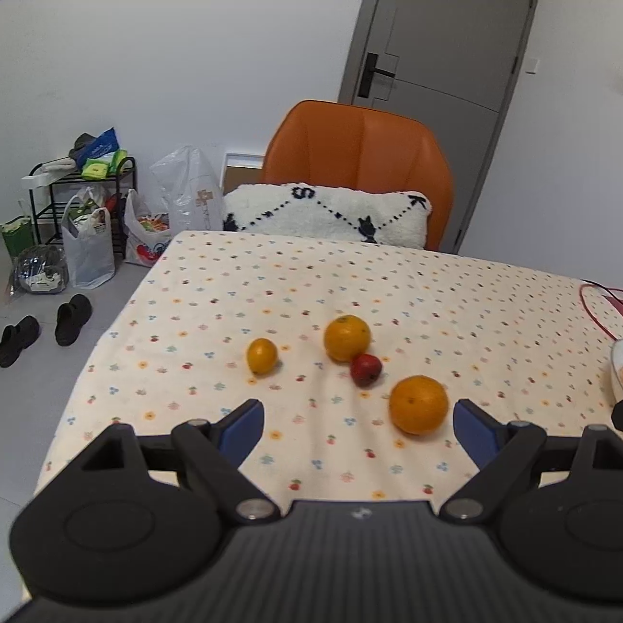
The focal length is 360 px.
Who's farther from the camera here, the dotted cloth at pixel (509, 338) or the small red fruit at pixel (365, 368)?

The dotted cloth, I'd say.

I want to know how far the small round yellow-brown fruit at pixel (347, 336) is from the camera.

It's roughly 27.8 centimetres from the lens.

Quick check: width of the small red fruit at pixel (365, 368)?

Somewhere near 2.5 centimetres.

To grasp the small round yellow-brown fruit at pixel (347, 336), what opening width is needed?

That'd be about 3.9 centimetres.

